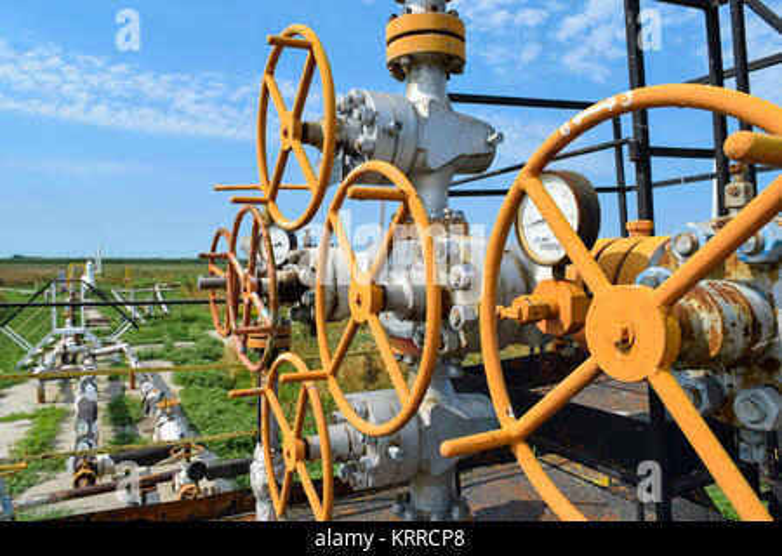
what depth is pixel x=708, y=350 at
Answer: approximately 82.3cm
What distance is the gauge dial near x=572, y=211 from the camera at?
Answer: approximately 97.7cm
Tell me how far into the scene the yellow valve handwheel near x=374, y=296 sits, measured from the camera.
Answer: approximately 115.1cm
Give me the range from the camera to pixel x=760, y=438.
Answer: approximately 88.4cm
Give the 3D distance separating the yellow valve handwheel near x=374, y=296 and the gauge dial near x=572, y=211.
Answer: approximately 32.7cm
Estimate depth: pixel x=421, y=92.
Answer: approximately 142.2cm
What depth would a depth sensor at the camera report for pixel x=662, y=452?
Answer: approximately 97.8cm
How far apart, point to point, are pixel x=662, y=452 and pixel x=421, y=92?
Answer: approximately 76.8cm
